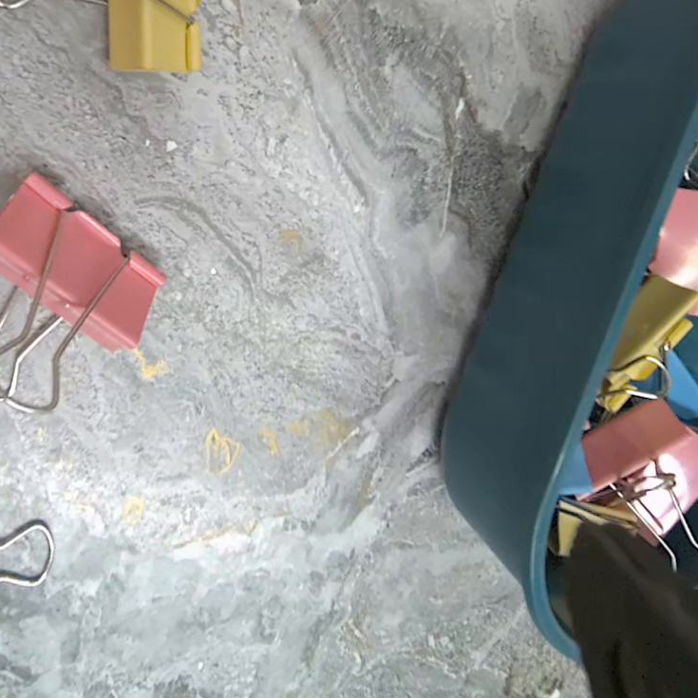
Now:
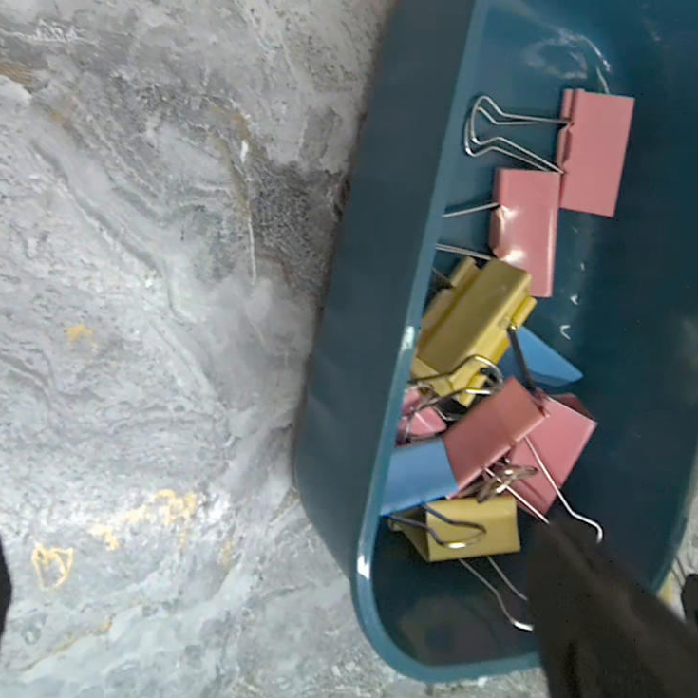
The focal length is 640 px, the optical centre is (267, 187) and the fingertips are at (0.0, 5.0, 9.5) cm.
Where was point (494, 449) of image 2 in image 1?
[633, 460]
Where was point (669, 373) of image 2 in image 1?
out of view
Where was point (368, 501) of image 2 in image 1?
[555, 471]
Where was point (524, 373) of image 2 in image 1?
[664, 395]
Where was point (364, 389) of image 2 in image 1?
[552, 363]
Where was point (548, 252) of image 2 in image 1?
out of view
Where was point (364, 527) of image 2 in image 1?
[546, 495]
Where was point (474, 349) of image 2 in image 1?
[643, 352]
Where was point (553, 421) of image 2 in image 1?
[693, 447]
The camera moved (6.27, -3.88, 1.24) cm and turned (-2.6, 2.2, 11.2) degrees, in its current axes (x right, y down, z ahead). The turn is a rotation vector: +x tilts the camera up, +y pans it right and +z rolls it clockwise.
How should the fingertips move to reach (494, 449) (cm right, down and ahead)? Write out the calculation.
Same point in image 1: (633, 460)
Lens distortion: small
Without the rotation = (633, 460) rotated by (2.6, -2.2, -11.2) degrees = (637, 350)
Shift in x = 637 - 494 = 143 px
Pixels from centre = 637 - 267 = 370 px
Depth = (focal length · move right - pixels from centre · move ahead) / shift = (640 · 6.27 - 370 · 1.24) / 143 = (4012.8 - 458.8) / 143 = 3554 / 143 = 24.9 cm
Right of the camera ≈ 8.8 cm
Down from the camera ≈ 9.5 cm
From the fingertips = (right, down, depth) - fingertips = (8.8, 9.5, 24.9) - (0.0, 5.0, 9.5) = (8.8, 4.5, 15.4) cm
Is that point where the fingertips would close? no
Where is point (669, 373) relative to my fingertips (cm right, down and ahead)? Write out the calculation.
Same point in image 1: out of view, so can't triangulate
Depth by eye ≈ 26.5 cm
Right of the camera ≈ 16.7 cm
Down from the camera ≈ 7.2 cm
From the fingertips = (right, down, depth) - fingertips = (16.7, 7.2, 26.5) - (0.0, 5.0, 9.5) = (16.7, 2.2, 17.0) cm
Is that point where the fingertips would close? no
